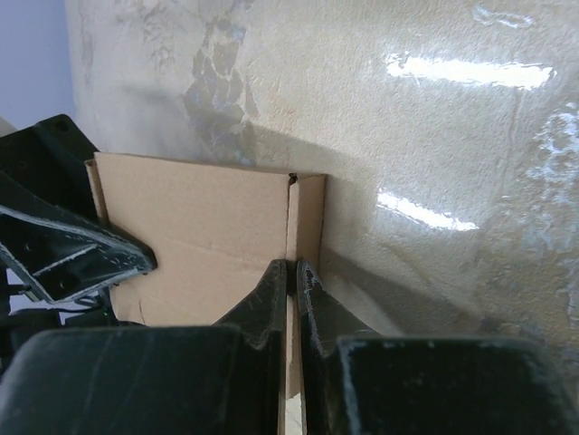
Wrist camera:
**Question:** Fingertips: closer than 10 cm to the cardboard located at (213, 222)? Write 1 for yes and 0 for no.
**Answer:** 1

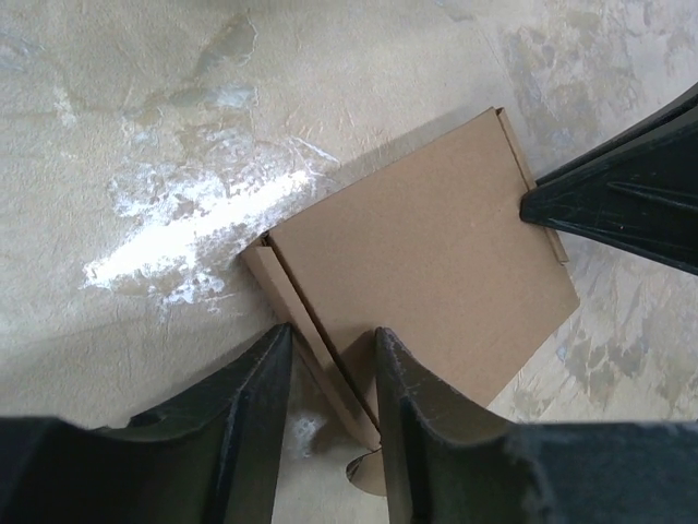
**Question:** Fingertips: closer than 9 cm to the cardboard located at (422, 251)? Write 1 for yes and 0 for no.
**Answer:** 1

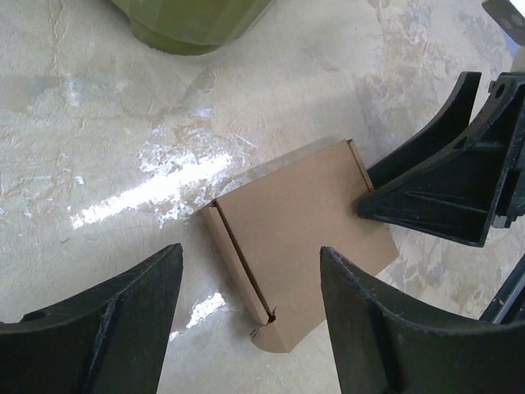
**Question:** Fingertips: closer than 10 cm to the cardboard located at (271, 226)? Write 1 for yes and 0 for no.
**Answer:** 1

